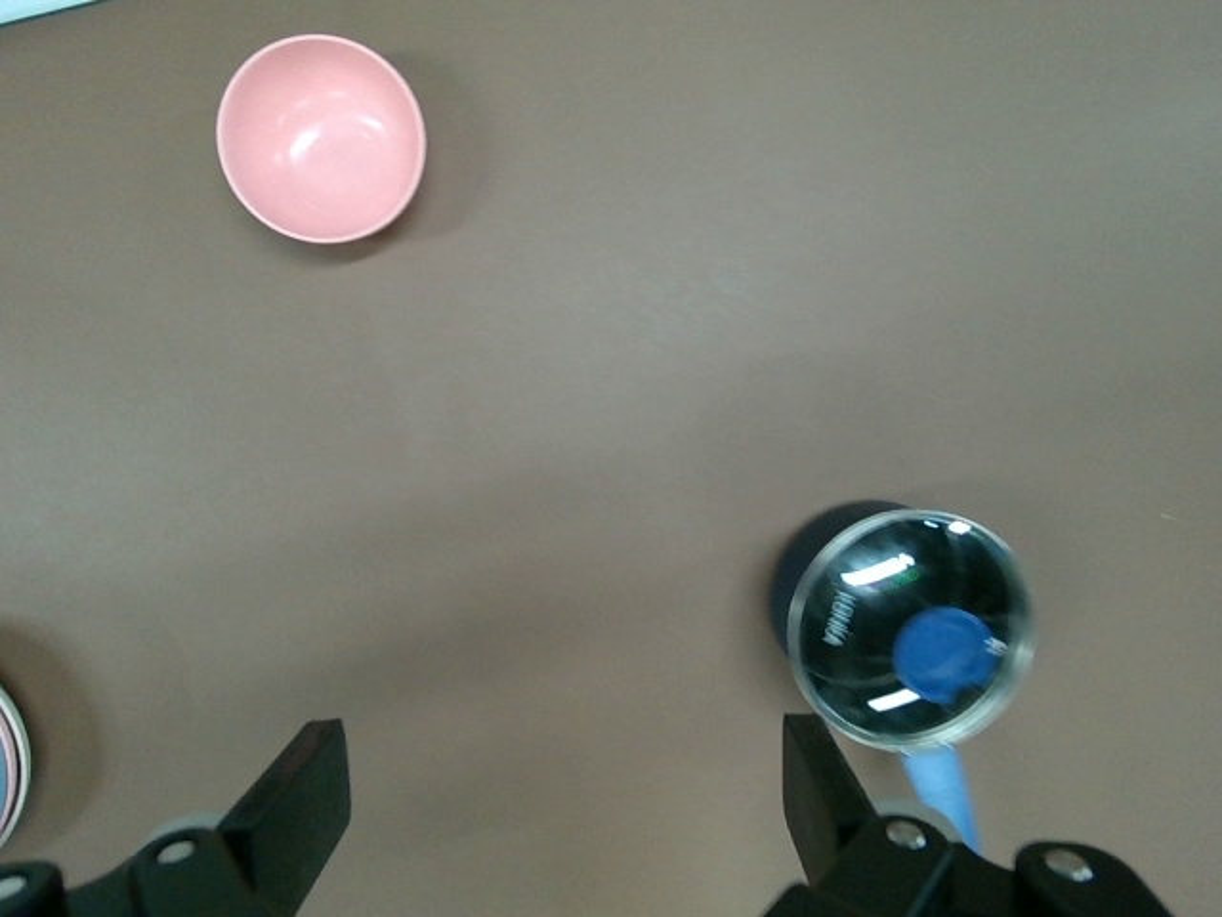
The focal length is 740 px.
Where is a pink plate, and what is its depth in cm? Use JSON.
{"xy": [319, 125], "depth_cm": 53.5}
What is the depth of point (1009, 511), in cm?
59.6
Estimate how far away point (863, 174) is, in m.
0.563
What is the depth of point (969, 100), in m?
0.560
